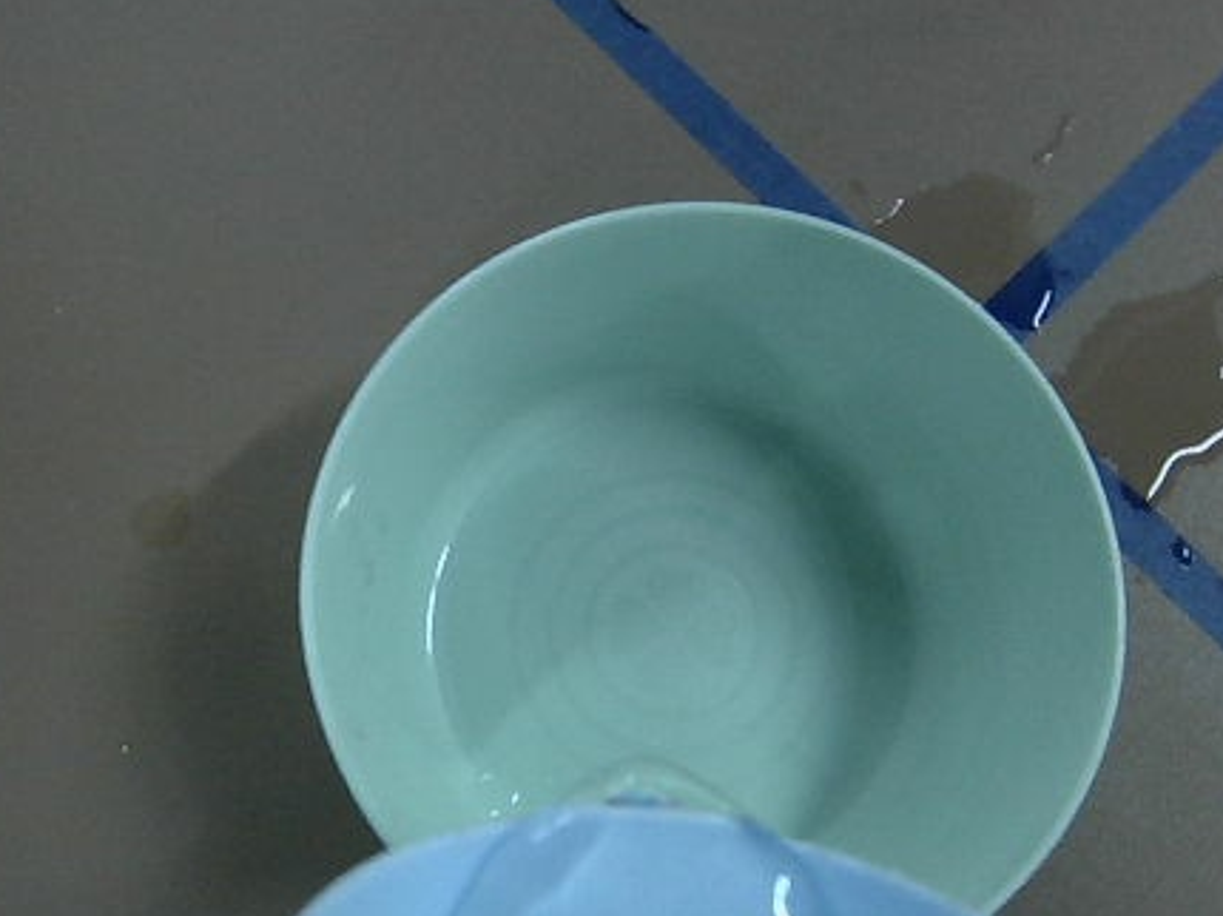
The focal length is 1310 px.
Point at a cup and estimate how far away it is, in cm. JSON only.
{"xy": [698, 493], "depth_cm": 23.4}
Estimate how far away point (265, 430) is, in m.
0.242
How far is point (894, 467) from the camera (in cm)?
22.3
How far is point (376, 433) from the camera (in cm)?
19.9
